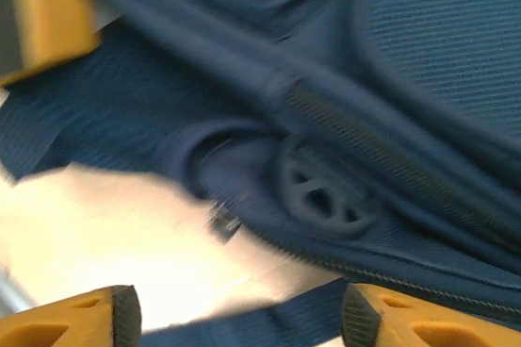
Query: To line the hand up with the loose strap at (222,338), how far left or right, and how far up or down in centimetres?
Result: left: 1 cm and down: 9 cm
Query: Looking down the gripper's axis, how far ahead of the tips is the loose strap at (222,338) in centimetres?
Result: around 6 cm
